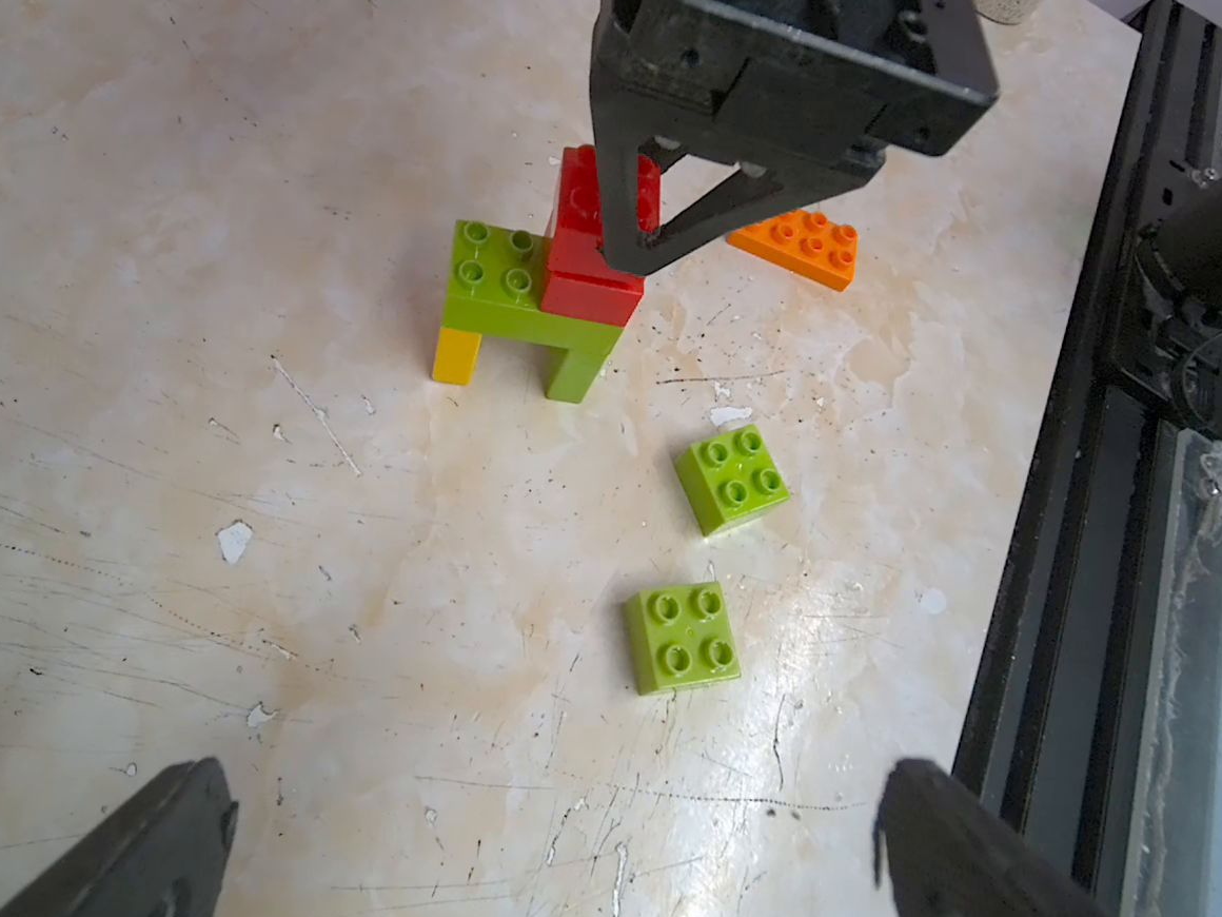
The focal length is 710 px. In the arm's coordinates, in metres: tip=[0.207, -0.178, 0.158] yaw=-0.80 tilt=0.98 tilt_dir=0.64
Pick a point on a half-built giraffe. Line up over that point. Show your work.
Half-built giraffe: pixel (576, 285)
Going straight down, the gripper lands at: (455, 810)
Error right in the image ≈ 0.027 m
Error up in the image ≈ 0.141 m
Image right, in the arm's axes = (cos(yaw), sin(yaw)) = (cos(-0.80), sin(-0.80)) = (0.697, -0.717)
Image up, in the arm's axes = (-sin(yaw), cos(yaw)) = (0.717, 0.697)
Move = error right × image right + error up × image up = 0.027 × (0.697, -0.717) + 0.141 × (0.717, 0.697) = (0.120, 0.079) m
Target = tip + move = (0.207, -0.178) + (0.120, 0.079) = (0.327, -0.099) m
Distance to move = √(0.120² + 0.079²) = 0.144 m
Lined up before the move (within 0.02 m)? 0.144 ≥ 0.02, so no
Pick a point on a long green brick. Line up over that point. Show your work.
Long green brick: pixel (489, 289)
Going straight down, the gripper lands at: (455, 810)
Error right in the image ≈ -0.001 m
Error up in the image ≈ 0.147 m
Image right, in the arm's axes = (cos(yaw), sin(yaw)) = (cos(-0.80), sin(-0.80)) = (0.697, -0.717)
Image up, in the arm's axes = (-sin(yaw), cos(yaw)) = (0.717, 0.697)
Move = error right × image right + error up × image up = -0.001 × (0.697, -0.717) + 0.147 × (0.717, 0.697) = (0.105, 0.103) m
Target = tip + move = (0.207, -0.178) + (0.105, 0.103) = (0.312, -0.075) m
Distance to move = √(0.105² + 0.103²) = 0.147 m
Lined up before the move (within 0.02 m)? 0.147 ≥ 0.02, so no
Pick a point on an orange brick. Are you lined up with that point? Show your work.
Orange brick: pixel (799, 242)
Going straight down, the gripper lands at: (455, 810)
Error right in the image ≈ 0.159 m
Error up in the image ≈ 0.232 m
Image right, in the arm's axes = (cos(yaw), sin(yaw)) = (cos(-0.80), sin(-0.80)) = (0.697, -0.717)
Image up, in the arm's axes = (-sin(yaw), cos(yaw)) = (0.717, 0.697)
Move = error right × image right + error up × image up = 0.159 × (0.697, -0.717) + 0.232 × (0.717, 0.697) = (0.277, 0.048) m
Target = tip + move = (0.207, -0.178) + (0.277, 0.048) = (0.484, -0.130) m
Distance to move = √(0.277² + 0.048²) = 0.281 m
Lined up (within 0.02 m)? 0.281 ≥ 0.02, so no
